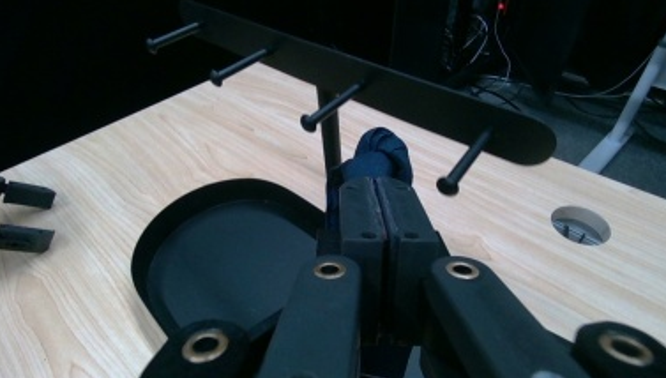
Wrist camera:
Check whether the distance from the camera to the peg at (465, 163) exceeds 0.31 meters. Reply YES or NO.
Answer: NO.
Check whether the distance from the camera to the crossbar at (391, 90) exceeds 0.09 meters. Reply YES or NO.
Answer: YES.
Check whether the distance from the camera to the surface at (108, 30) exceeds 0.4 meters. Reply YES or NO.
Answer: YES.
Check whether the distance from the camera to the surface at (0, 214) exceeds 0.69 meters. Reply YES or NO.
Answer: NO.
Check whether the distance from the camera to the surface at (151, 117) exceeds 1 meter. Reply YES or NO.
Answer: NO.
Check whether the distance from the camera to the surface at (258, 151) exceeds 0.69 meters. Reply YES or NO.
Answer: NO.
